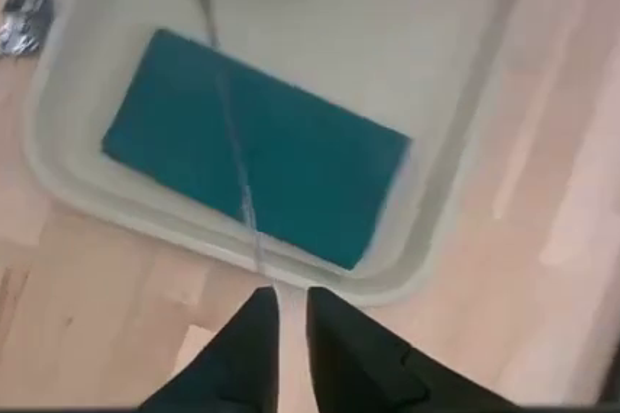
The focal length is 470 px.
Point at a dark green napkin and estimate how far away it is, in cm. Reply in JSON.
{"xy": [323, 157], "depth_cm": 39.6}
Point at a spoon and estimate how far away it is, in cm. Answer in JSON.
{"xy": [26, 6], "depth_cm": 36.3}
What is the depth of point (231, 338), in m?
0.078
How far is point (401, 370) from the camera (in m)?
0.067
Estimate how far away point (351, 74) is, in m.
0.402
